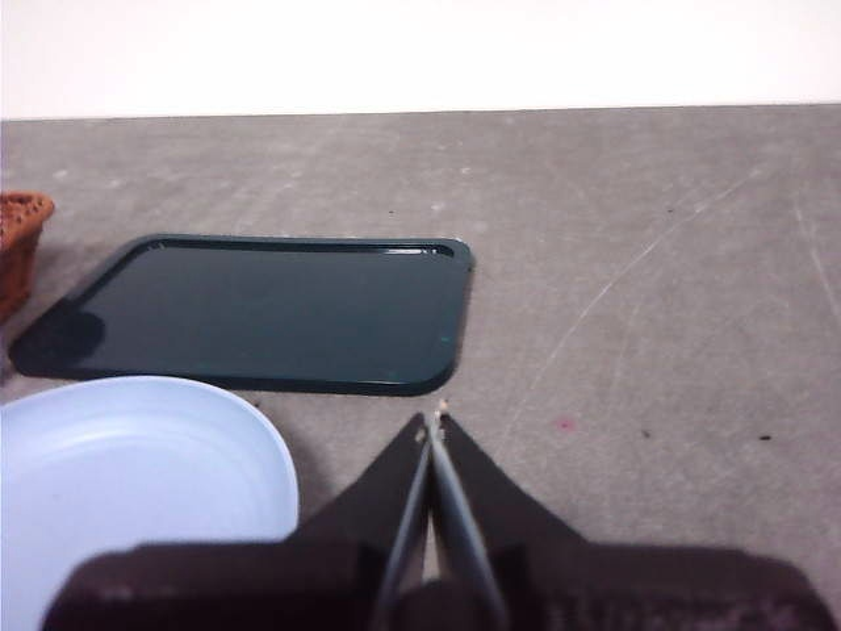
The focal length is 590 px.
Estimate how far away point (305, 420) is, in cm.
30.4
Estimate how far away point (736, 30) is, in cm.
65.5
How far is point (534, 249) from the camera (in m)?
0.436
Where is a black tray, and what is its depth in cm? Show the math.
Position in the image: (229, 312)
Endpoints: (50, 310), (461, 317)
Size in the image = sqrt((461 - 50)^2 + (317 - 310)^2) = 411 px
Actual size: about 27.0 cm
Distance from the camera = focal length * actual size / size in the image = 590 * 27.0 / 411 = 38.8 cm
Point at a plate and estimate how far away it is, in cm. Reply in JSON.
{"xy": [118, 463], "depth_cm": 28.8}
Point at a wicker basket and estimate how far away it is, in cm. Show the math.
Position in the image: (28, 209)
Endpoints: (26, 191), (26, 297)
Size in the image = 297 - 191 = 106 px
Actual size: about 7.2 cm
Distance from the camera = focal length * actual size / size in the image = 590 * 7.2 / 106 = 40.1 cm
